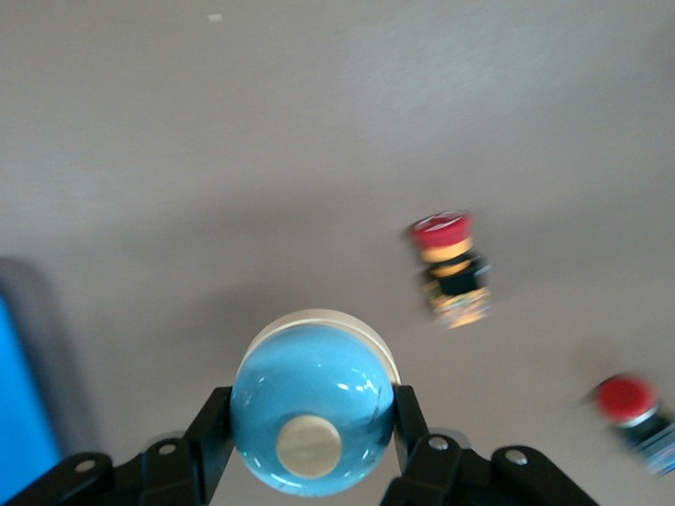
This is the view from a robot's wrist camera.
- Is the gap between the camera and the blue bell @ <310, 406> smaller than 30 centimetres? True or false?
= true
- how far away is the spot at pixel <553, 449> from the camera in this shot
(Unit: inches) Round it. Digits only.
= 14
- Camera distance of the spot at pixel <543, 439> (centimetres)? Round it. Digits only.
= 35
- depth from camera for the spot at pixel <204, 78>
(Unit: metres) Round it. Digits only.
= 0.27
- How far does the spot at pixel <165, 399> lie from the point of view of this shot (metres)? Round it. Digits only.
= 0.33
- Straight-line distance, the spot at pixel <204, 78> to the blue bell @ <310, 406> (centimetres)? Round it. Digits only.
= 24
